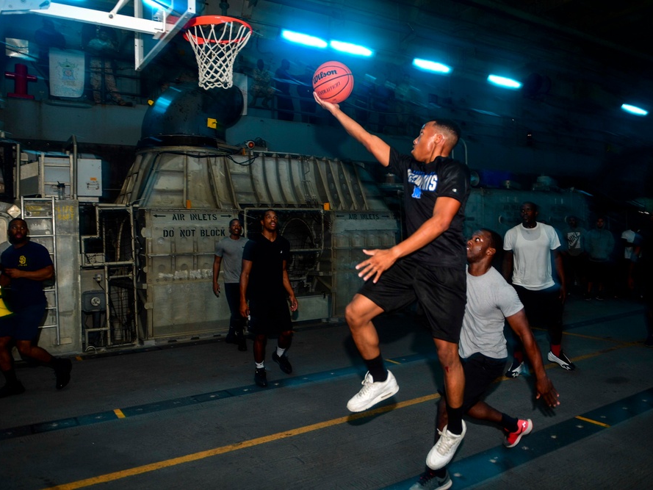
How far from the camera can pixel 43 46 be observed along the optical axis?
1147 centimetres

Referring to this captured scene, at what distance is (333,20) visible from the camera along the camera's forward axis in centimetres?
1518

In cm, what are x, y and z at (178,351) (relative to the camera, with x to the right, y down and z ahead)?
(-243, 174, 823)

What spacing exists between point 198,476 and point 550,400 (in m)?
2.78

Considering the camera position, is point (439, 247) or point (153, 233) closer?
point (439, 247)

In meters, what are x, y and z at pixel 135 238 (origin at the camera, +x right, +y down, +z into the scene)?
(-3.37, -0.12, 8.86)

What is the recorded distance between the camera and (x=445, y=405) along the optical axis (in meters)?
3.91

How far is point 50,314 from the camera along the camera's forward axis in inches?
309

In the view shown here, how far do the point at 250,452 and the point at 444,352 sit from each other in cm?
205

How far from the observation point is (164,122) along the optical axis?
974 cm

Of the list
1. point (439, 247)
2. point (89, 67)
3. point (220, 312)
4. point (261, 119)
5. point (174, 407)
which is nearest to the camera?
point (439, 247)

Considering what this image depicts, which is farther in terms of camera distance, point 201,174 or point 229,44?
point 201,174

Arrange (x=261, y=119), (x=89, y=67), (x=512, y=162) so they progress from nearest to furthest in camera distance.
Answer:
(x=89, y=67), (x=261, y=119), (x=512, y=162)

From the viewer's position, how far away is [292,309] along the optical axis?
6840 mm

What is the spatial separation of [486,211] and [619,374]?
7281 mm

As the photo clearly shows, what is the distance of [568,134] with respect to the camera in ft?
76.6

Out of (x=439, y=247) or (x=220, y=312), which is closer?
(x=439, y=247)

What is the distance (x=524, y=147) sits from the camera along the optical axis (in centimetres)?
2188

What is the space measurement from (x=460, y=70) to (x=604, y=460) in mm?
17291

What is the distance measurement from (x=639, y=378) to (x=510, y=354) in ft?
5.69

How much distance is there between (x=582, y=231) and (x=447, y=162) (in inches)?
482

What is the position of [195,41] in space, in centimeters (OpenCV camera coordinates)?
(-158, -246, 608)

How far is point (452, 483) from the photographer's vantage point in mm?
3879
